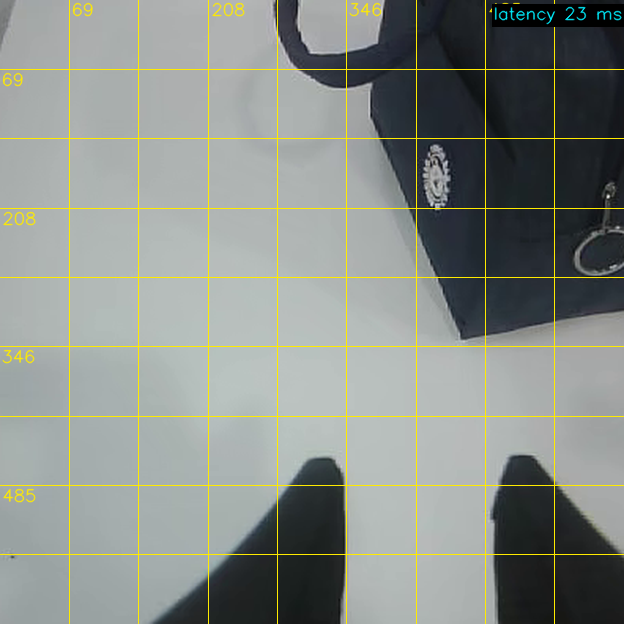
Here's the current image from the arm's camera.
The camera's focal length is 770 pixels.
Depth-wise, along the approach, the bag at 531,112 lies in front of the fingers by 23.6 centimetres.
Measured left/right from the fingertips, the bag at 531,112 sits 5.0 centimetres to the right.
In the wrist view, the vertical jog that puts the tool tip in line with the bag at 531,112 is 3.2 centimetres up.
